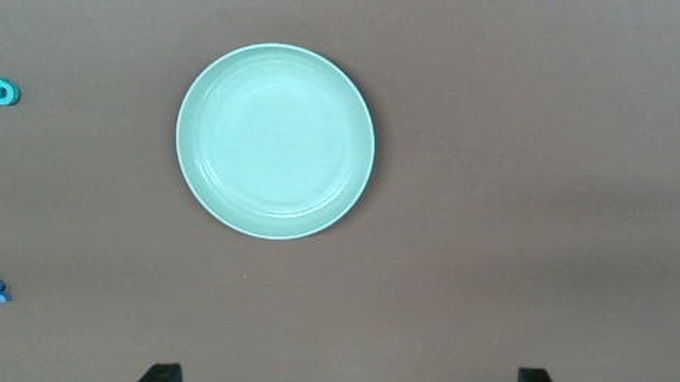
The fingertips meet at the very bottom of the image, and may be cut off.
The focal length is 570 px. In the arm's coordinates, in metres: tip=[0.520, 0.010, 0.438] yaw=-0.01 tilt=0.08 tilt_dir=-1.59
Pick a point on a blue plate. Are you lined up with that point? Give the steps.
Blue plate: at (276, 143)
Going straight down, the gripper lands at: (378, 150)
Error right in the picture ~ -0.105 m
Error up in the picture ~ 0.010 m
Picture right, in the arm's axes = (cos(yaw), sin(yaw)) = (cos(-0.01), sin(-0.01)) = (1.000, -0.010)
Picture up, in the arm's axes = (-sin(yaw), cos(yaw)) = (0.010, 1.000)
Move = error right * picture right + error up * picture up = -0.105 * (1.000, -0.010) + 0.010 * (0.010, 1.000) = (-0.105, 0.011) m
Target = tip + move = (0.520, 0.010) + (-0.105, 0.011) = (0.415, 0.021) m
Length of the move = sqrt((-0.105)**2 + 0.011**2) = 0.106 m
Lined up (within 0.02 m)? 0.106 >= 0.02, so no
